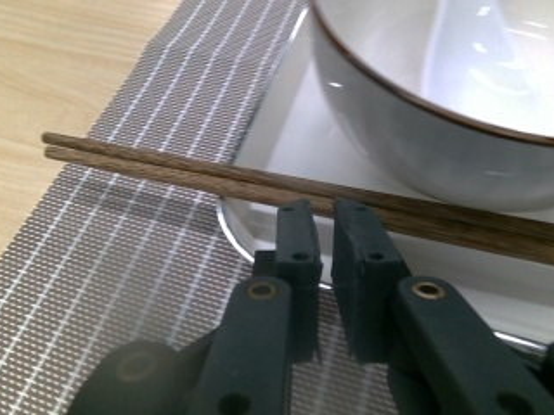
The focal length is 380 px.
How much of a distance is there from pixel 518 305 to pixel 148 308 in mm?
124

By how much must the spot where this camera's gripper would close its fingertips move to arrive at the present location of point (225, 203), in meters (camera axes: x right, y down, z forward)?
(-0.030, -0.010, 0.022)

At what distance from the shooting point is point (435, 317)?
6.1 centimetres

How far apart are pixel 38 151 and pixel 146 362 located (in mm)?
149

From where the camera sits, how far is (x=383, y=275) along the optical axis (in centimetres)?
7.4

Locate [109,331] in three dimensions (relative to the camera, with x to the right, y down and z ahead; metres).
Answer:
(-0.056, 0.042, 0.127)

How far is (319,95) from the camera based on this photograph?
17.0 cm

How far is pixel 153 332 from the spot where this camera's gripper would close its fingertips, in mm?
64

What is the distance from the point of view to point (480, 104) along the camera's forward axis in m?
0.13

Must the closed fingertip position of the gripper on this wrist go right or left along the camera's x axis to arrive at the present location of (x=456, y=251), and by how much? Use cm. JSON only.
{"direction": "right", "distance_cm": 5.1}

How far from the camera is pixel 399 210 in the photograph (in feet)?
0.33

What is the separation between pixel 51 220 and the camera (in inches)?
5.90

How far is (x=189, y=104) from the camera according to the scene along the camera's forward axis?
0.17m

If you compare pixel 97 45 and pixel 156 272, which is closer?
pixel 156 272

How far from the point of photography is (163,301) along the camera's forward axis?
0.429ft

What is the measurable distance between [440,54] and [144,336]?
0.456ft

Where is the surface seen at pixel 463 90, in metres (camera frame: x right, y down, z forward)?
(0.064, -0.040, 0.128)

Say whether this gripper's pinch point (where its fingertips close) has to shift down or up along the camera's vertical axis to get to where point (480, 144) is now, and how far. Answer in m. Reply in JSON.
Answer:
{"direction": "up", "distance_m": 0.022}

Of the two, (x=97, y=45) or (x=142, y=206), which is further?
(x=97, y=45)

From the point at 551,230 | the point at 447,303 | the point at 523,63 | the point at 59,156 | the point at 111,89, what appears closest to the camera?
the point at 447,303

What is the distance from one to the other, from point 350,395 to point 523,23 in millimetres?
136

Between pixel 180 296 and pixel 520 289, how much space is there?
0.12 metres

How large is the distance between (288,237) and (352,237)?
0.56 inches

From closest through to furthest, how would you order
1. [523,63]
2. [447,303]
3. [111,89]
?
[447,303]
[523,63]
[111,89]

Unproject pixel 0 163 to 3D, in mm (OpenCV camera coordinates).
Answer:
(-121, -19, 167)

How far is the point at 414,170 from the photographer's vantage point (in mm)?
97
